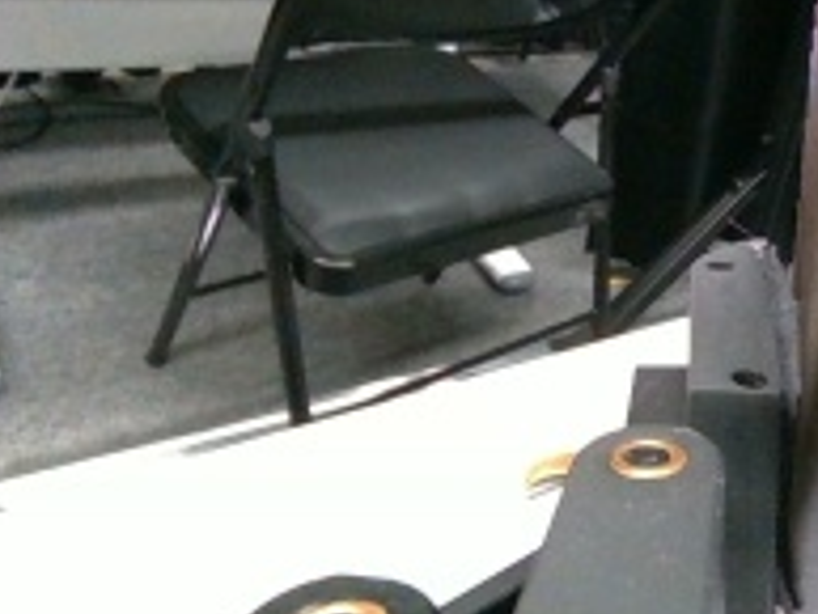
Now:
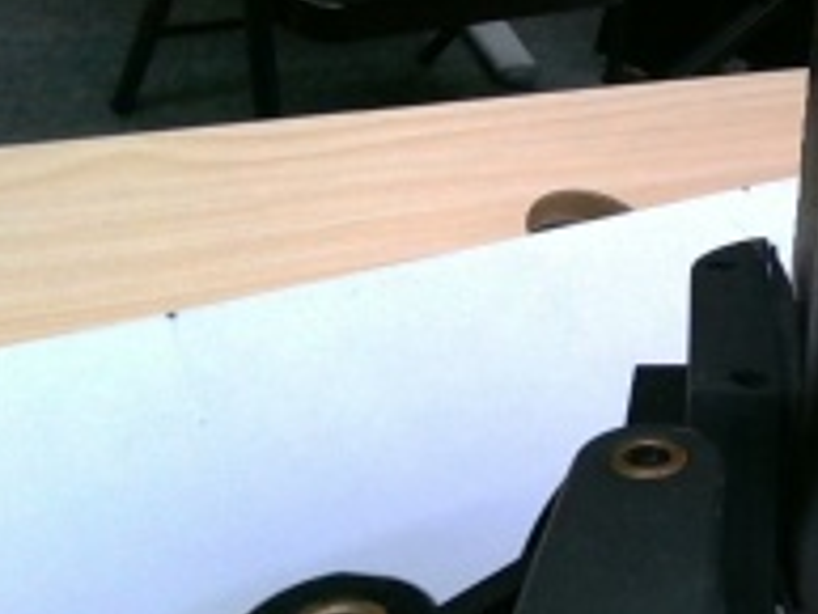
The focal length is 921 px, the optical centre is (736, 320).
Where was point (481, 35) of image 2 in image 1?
[480, 255]
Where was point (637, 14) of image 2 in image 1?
[619, 224]
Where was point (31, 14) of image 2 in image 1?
[73, 284]
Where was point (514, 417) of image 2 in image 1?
out of view
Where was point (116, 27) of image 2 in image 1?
[148, 285]
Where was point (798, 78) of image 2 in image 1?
hidden
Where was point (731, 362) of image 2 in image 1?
on the gripper
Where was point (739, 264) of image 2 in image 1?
on the gripper
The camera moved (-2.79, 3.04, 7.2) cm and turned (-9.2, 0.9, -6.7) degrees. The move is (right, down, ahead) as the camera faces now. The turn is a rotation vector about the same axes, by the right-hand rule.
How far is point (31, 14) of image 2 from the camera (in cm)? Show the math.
Match in image 1: (73, 284)
Lens distortion: too large to triangulate
Depth: about 122.8 cm
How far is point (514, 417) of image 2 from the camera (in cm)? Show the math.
Match in image 1: out of view, so can't triangulate
Depth: about 26.1 cm
